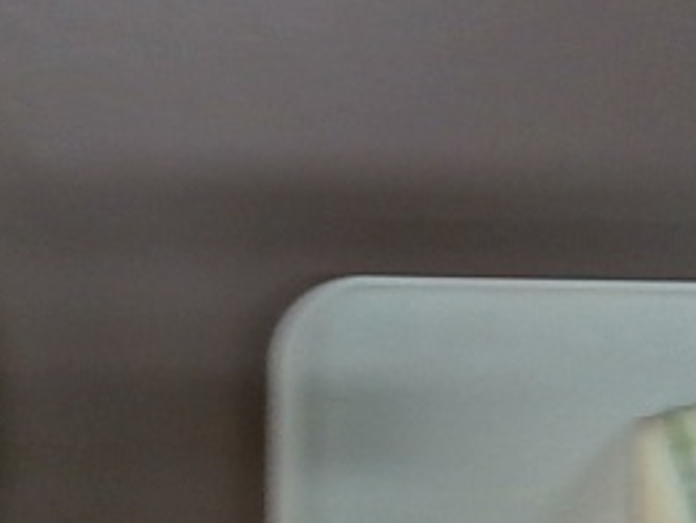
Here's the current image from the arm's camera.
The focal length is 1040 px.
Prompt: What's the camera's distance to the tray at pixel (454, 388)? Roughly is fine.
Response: 16 inches

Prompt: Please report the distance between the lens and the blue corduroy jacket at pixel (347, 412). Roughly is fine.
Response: not visible

